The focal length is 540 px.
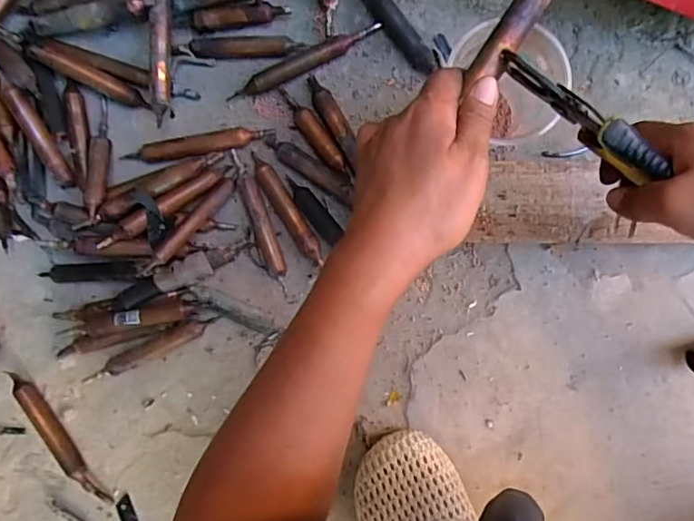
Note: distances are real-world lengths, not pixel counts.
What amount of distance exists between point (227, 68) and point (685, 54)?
0.43m

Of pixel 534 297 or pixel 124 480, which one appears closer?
pixel 534 297

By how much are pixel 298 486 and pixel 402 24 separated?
15.84 inches

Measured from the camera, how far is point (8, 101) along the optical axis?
51.1 centimetres

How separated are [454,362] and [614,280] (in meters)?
0.17

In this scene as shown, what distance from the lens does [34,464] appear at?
575mm

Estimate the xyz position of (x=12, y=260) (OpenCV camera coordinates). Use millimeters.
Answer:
(-326, 0, 550)

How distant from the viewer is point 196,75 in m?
0.53

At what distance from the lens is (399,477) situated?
0.49 m

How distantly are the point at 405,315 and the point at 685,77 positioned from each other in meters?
0.34

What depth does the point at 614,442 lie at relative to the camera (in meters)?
0.50

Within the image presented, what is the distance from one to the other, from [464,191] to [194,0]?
0.37m

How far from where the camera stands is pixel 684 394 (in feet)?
1.62

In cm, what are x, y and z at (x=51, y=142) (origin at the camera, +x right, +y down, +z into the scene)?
(-27.8, -11.1, 52.9)

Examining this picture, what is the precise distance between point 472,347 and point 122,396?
13.88 inches

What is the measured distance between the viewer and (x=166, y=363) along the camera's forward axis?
0.55 metres

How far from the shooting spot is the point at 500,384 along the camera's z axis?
51.4cm

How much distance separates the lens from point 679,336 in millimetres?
492

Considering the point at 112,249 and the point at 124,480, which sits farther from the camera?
the point at 124,480

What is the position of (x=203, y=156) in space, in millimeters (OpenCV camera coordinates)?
(-134, -98, 519)
